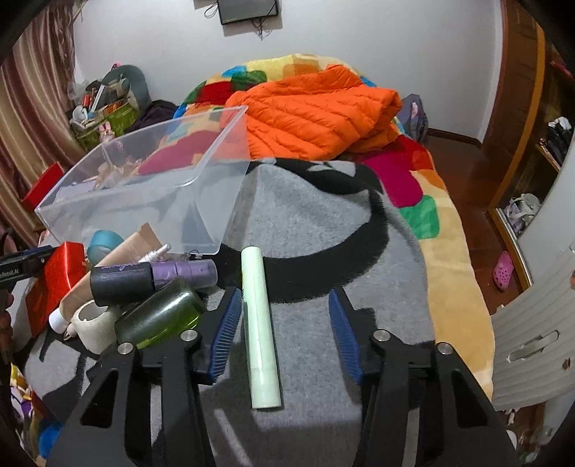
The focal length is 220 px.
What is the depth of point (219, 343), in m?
0.076
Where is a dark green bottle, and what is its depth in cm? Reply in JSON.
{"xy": [162, 316], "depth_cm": 10.0}
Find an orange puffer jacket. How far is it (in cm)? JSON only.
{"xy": [316, 111], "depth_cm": 40.8}
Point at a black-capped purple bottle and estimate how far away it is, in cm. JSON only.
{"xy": [151, 278], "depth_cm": 11.9}
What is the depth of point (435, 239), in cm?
32.5
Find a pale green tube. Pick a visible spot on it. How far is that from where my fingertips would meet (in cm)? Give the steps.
Where the fingertips would meet: pixel (284, 299), depth: about 12.9 cm
Pale green tube: pixel (259, 331), depth: about 11.7 cm
Ahead = object depth - fingertip depth = 11.7 - 12.9 = -1.2 cm
Right of the fingertips: about -1.4 cm
Down from the fingertips: about 1.6 cm
Total distance = sqrt(ahead^2 + right^2 + down^2) = sqrt((-1.2)^2 + (-1.4)^2 + 1.6^2) = 2.4 cm
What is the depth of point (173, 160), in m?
0.267
